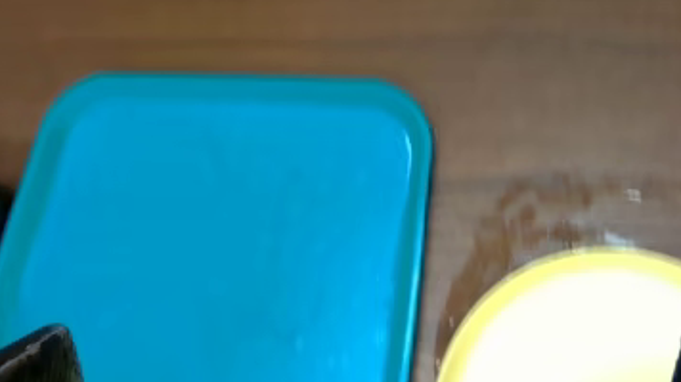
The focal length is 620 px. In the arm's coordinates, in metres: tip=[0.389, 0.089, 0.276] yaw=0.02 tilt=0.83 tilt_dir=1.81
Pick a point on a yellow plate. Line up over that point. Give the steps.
Yellow plate: pixel (555, 377)
Spot straight below the gripper: (484, 373)
Offset right in the image ≈ 0.037 m
Offset up in the image ≈ -0.002 m
Image right, in the arm's axes = (cos(yaw), sin(yaw)) = (cos(0.02), sin(0.02)) = (1.000, 0.020)
Image up, in the arm's axes = (-sin(yaw), cos(yaw)) = (-0.020, 1.000)
Move = offset right × image right + offset up × image up = 0.037 × (1.000, 0.020) + (-0.002) × (-0.020, 1.000) = (0.037, -0.001) m
Goal = tip + move = (0.389, 0.089) + (0.037, -0.001) = (0.426, 0.088) m
Length of the move = √(0.037² + (-0.001)²) = 0.037 m
Lined up to begin with (within 0.02 m)? 0.037 ≥ 0.02, so no
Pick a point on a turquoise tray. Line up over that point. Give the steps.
Turquoise tray: pixel (215, 232)
Spot straight below the gripper: (484, 373)
Offset right in the image ≈ -0.178 m
Offset up in the image ≈ 0.089 m
Image right, in the arm's axes = (cos(yaw), sin(yaw)) = (cos(0.02), sin(0.02)) = (1.000, 0.020)
Image up, in the arm's axes = (-sin(yaw), cos(yaw)) = (-0.020, 1.000)
Move = offset right × image right + offset up × image up = -0.178 × (1.000, 0.020) + 0.089 × (-0.020, 1.000) = (-0.180, 0.085) m
Goal = tip + move = (0.389, 0.089) + (-0.180, 0.085) = (0.209, 0.174) m
Length of the move = √((-0.180)² + 0.085²) = 0.199 m
Lined up to begin with (within 0.02 m)? 0.199 ≥ 0.02, so no
